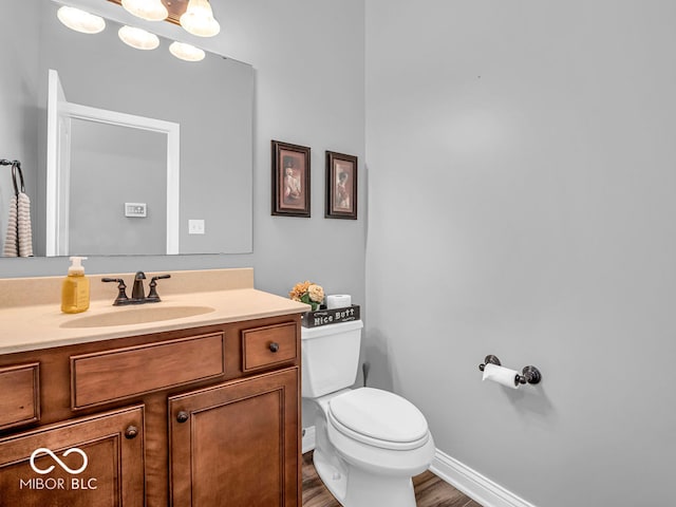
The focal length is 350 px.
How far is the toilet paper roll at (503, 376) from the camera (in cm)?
141.0
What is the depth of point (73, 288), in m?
1.126
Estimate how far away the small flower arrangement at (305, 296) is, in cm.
172.1
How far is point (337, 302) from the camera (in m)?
1.823
